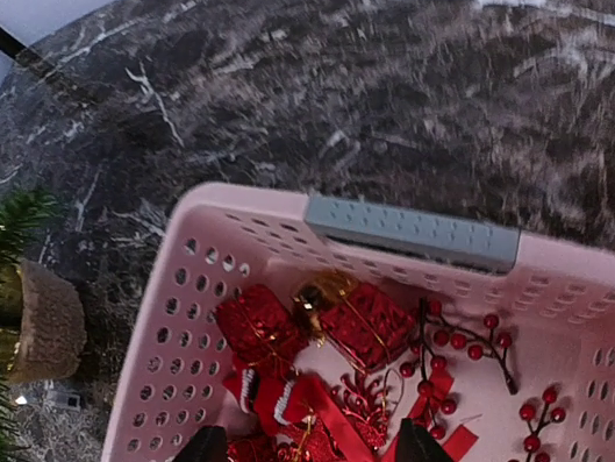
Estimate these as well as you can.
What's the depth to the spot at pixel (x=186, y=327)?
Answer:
About 18.9 centimetres.
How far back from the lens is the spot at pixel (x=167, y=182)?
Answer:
About 30.5 centimetres.
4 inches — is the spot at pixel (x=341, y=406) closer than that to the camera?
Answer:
No.
